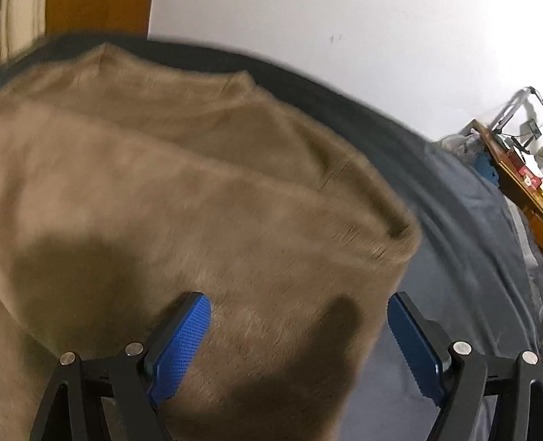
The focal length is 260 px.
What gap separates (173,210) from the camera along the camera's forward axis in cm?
15.2

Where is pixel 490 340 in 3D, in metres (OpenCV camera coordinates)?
(0.209, 0.120, 0.167)

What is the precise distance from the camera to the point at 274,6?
3.264 ft

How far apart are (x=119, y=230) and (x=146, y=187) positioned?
0.04 meters

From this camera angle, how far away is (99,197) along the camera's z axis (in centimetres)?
14.3

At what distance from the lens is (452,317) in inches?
6.91

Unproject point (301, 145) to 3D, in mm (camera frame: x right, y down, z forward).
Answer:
(25, -65, 219)

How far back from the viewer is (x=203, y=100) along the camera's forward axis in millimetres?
236

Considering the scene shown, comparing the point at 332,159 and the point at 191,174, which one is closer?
the point at 191,174

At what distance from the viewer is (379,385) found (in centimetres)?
13.4

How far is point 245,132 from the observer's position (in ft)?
0.71

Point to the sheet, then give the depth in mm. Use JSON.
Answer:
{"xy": [465, 247], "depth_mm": 228}

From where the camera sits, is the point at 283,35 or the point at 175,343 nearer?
the point at 175,343

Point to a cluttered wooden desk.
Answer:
(538,198)

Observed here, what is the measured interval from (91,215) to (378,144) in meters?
0.30

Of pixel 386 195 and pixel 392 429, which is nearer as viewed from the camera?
pixel 392 429

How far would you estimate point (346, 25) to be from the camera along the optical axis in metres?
0.97

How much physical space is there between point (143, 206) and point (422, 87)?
142.7 centimetres

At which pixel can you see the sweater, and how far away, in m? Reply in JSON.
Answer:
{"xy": [168, 200], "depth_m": 0.156}

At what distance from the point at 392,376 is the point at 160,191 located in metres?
0.20
